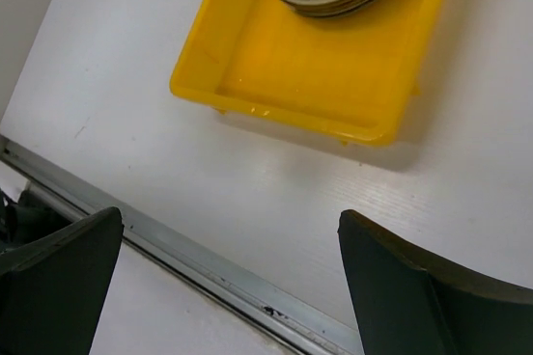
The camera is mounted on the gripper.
The horizontal offset in the image from the tool tip to the yellow plastic bin at (334, 75) is 9.6 cm to the right.
The approach depth from the fingertips to the yellow plastic bin at (334, 75) is about 23.5 cm.
